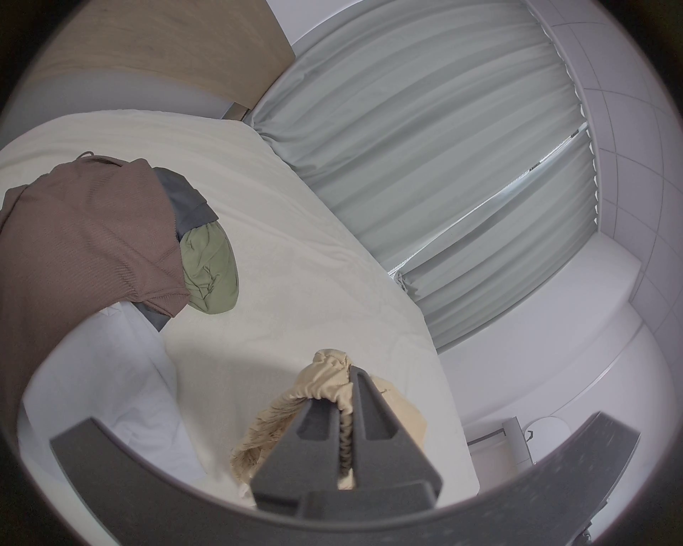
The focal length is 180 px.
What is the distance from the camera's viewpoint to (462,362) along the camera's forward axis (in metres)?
1.731

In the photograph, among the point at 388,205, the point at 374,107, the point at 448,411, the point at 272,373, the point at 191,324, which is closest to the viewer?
the point at 191,324

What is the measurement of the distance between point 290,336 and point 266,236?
250mm

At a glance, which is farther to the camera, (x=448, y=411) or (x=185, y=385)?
(x=448, y=411)

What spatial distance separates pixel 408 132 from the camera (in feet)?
2.857

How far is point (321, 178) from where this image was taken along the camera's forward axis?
3.464 ft

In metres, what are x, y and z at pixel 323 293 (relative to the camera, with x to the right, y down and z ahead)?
(-0.047, 0.053, 0.491)

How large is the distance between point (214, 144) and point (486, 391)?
9.090 ft

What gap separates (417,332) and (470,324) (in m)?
1.115

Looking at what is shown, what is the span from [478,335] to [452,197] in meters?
1.611

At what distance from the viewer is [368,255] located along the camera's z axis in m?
1.207

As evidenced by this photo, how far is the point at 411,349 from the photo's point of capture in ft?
2.622

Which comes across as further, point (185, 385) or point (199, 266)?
point (199, 266)

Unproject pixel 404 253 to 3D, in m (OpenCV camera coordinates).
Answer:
(0.465, -0.149, 1.315)

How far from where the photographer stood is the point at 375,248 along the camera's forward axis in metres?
1.317

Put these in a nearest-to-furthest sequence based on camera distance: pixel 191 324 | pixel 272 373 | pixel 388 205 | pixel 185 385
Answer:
1. pixel 185 385
2. pixel 191 324
3. pixel 272 373
4. pixel 388 205

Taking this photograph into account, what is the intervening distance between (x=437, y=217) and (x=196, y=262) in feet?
4.321

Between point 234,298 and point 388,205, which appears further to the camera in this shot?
point 388,205

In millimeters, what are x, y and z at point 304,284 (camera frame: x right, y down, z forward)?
(-90, 28, 444)

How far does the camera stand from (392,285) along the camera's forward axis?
4.105 ft

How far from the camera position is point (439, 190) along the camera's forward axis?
3.417 ft

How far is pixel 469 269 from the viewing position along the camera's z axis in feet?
4.452

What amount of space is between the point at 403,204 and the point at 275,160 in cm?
80.8
